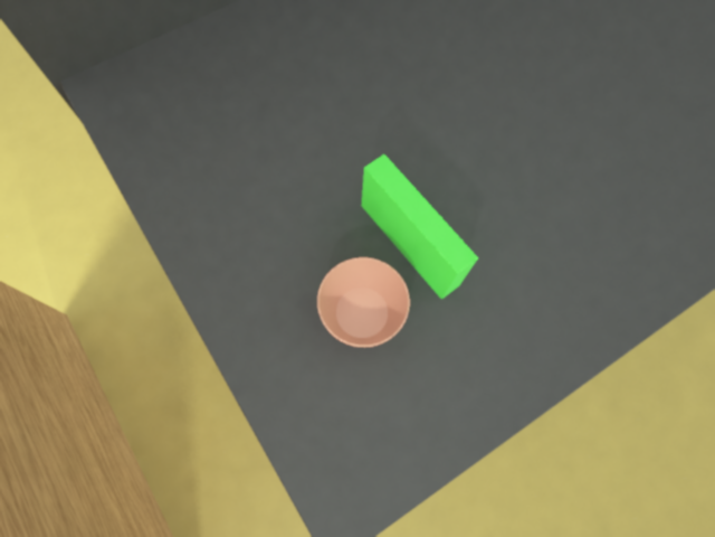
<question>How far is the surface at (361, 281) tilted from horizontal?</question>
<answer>61°</answer>
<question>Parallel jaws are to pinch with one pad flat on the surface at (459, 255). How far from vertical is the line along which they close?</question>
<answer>0°</answer>
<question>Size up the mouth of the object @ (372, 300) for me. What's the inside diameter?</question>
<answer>10.0 centimetres</answer>
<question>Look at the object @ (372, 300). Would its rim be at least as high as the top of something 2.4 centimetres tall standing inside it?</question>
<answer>yes</answer>
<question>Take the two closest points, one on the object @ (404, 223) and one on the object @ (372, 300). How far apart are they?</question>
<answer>3.7 centimetres</answer>
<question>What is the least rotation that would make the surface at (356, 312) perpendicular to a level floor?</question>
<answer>90°</answer>
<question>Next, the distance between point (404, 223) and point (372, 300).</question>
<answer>10.7 centimetres</answer>
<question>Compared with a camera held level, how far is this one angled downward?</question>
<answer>70°</answer>
